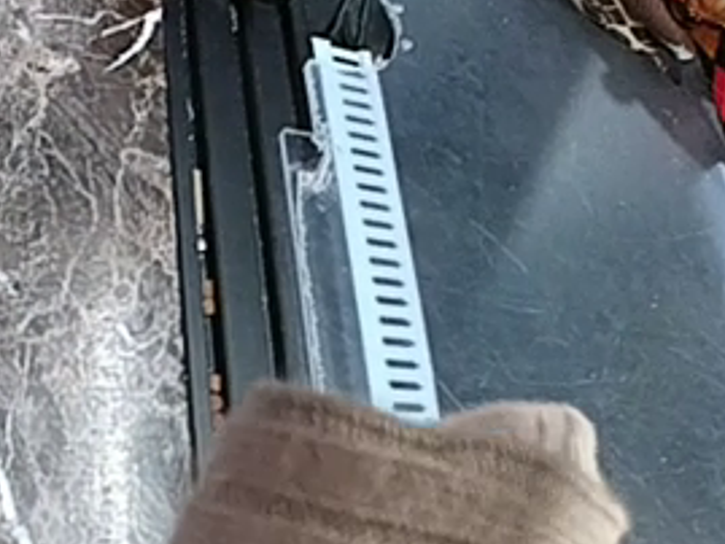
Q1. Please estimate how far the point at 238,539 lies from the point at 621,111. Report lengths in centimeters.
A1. 64.0 cm

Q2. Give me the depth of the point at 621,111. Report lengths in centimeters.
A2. 65.2 cm

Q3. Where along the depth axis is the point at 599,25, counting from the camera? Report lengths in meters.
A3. 0.697 m

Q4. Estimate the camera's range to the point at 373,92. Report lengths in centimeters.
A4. 52.2 cm

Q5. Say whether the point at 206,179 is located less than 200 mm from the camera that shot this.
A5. no

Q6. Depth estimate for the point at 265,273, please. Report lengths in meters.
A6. 0.433 m

